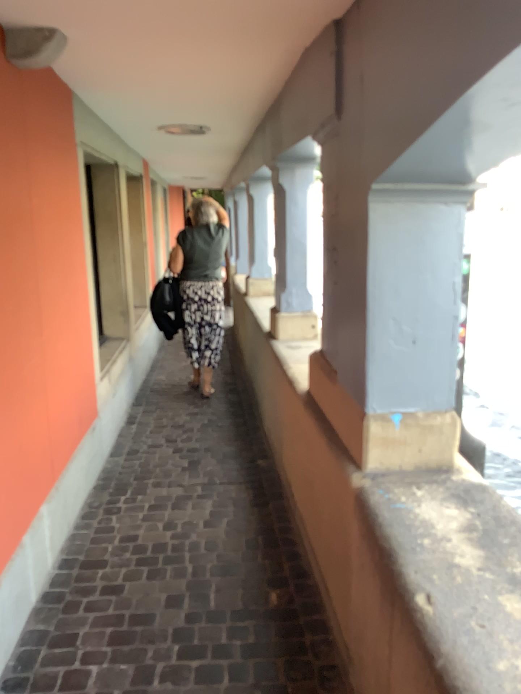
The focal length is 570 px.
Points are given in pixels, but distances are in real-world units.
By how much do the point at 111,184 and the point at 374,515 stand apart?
12.2 ft

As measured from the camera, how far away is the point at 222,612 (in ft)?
7.04

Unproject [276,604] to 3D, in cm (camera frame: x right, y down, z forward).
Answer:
(7, 102, 220)

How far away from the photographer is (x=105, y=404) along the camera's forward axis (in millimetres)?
3604

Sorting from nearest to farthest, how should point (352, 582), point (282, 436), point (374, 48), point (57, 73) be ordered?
point (374, 48)
point (352, 582)
point (57, 73)
point (282, 436)

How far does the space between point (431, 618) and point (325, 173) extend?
1.36 metres

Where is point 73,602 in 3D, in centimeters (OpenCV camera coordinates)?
(-71, 101, 220)

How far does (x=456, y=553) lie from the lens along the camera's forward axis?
1.36 metres

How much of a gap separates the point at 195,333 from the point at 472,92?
385 centimetres

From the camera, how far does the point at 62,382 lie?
2670 mm

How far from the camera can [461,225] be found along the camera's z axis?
1.71 metres

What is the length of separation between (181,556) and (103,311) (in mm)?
2426

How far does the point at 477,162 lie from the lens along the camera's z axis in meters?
1.37

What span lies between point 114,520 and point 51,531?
36cm

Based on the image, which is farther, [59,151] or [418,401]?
[59,151]

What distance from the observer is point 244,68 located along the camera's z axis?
8.47 ft

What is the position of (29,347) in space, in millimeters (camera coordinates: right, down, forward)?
(-901, 30, 2254)

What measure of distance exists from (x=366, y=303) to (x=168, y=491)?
1.85 m

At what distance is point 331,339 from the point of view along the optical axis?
1.97 metres

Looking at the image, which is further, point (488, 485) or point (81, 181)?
point (81, 181)

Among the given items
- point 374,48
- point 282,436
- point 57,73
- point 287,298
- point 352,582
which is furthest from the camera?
point 287,298

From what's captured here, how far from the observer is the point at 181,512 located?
287cm

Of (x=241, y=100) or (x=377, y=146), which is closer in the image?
(x=377, y=146)
